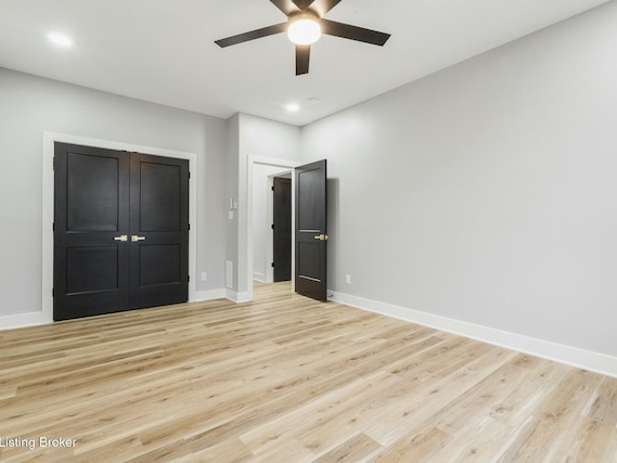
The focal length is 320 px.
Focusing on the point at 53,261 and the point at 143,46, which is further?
the point at 53,261

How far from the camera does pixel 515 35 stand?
2887mm

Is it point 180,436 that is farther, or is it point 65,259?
point 65,259

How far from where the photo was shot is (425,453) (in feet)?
5.18

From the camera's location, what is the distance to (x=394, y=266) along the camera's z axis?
3986 millimetres

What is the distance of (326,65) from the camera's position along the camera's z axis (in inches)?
134

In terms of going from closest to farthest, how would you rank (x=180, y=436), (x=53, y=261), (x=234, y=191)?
(x=180, y=436) → (x=53, y=261) → (x=234, y=191)

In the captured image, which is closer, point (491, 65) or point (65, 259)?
point (491, 65)

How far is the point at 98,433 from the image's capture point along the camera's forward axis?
65.7 inches

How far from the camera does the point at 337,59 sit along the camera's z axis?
10.7 ft

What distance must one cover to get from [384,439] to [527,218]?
230 cm

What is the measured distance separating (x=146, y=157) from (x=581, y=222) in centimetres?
474

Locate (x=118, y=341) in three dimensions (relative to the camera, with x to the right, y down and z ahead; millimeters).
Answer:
(-1822, 1051, 3041)

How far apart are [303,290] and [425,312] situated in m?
2.09

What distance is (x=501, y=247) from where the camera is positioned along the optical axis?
305cm

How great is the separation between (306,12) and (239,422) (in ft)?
8.80

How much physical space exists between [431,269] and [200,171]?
346cm

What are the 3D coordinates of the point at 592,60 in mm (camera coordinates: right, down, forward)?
(2222, -1341, 2569)

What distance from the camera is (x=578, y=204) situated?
8.59 feet

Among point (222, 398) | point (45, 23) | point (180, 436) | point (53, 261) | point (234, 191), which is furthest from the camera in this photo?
point (234, 191)

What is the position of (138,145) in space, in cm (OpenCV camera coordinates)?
(-227, -114, 423)

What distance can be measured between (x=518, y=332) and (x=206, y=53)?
3.94 meters

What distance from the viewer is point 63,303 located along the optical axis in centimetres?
367
